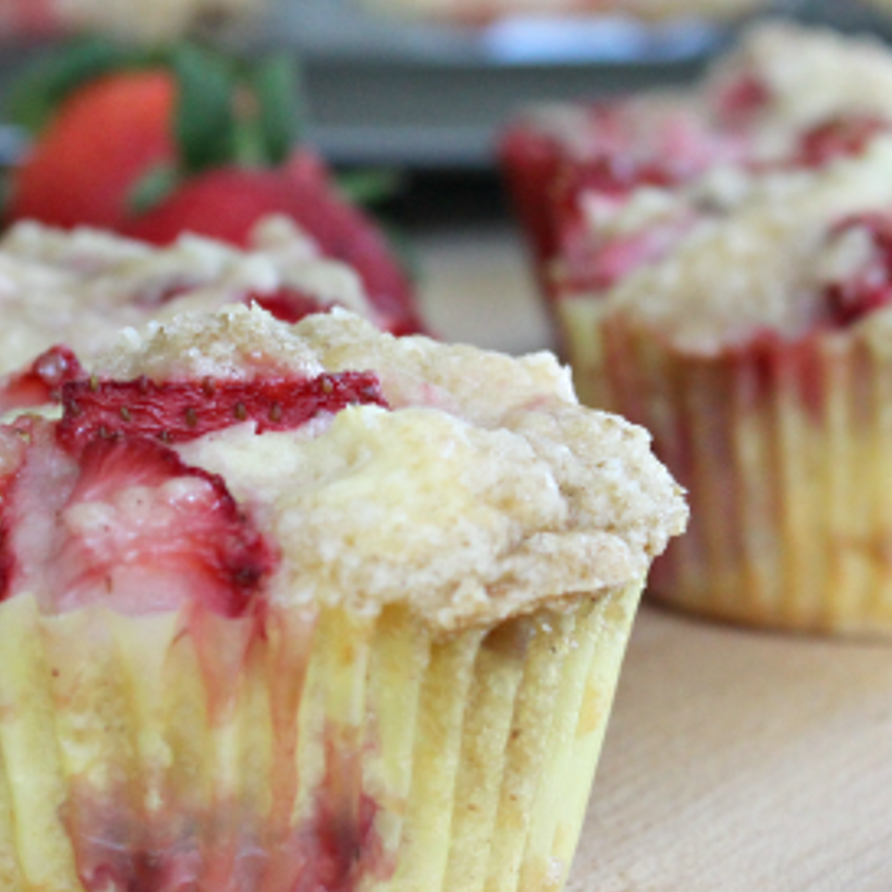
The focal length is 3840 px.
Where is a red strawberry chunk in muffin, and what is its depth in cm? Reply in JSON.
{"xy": [207, 406], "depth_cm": 31.1}
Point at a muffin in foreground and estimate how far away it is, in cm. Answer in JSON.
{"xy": [236, 655], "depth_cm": 30.2}
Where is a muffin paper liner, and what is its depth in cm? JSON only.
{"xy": [223, 782], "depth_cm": 30.7}
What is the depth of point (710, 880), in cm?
33.6
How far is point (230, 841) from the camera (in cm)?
30.9
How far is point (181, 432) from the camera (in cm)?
30.8
